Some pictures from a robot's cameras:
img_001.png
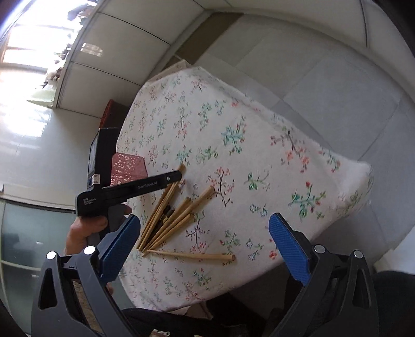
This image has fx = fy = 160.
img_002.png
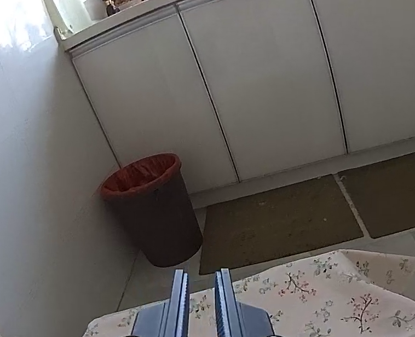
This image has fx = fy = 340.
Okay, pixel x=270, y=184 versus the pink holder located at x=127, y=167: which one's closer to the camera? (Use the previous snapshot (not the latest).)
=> Pixel x=270, y=184.
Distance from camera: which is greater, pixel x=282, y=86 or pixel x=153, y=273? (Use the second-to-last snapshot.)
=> Pixel x=282, y=86.
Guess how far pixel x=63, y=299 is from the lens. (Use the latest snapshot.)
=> 72.0 cm.
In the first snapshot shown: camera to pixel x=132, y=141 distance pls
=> 49.0 cm.
